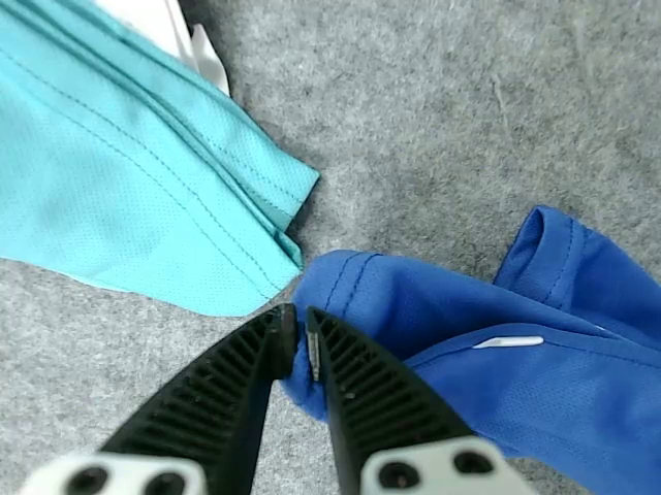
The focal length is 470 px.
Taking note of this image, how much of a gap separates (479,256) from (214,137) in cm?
11.1

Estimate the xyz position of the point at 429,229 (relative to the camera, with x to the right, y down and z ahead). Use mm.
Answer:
(43, -5, 183)

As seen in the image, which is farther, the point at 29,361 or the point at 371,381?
the point at 29,361

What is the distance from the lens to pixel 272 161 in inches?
6.52

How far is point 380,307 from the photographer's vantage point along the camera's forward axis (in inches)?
5.47

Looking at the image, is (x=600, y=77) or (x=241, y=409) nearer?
(x=241, y=409)

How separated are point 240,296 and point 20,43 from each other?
10.3cm

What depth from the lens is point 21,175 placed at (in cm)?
14.4

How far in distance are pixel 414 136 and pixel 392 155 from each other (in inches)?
0.40

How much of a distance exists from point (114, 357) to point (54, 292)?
0.04m

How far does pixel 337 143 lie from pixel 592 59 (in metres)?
0.09

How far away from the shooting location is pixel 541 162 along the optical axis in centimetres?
17.5

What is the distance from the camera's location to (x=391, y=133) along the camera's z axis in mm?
172

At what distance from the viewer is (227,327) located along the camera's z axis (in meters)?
0.20

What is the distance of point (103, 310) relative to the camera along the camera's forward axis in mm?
196

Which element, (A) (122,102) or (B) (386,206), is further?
(B) (386,206)

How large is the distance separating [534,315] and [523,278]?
3.8 cm

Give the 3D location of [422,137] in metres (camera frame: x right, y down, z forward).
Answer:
(0.038, -0.038, 0.172)

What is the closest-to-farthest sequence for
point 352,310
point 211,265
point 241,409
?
point 241,409
point 352,310
point 211,265

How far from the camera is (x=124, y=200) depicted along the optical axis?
0.519ft

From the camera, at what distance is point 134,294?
7.61 inches

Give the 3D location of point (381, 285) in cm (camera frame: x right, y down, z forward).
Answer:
(1.9, 1.3, 13.8)

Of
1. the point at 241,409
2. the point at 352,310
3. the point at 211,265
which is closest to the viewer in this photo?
the point at 241,409
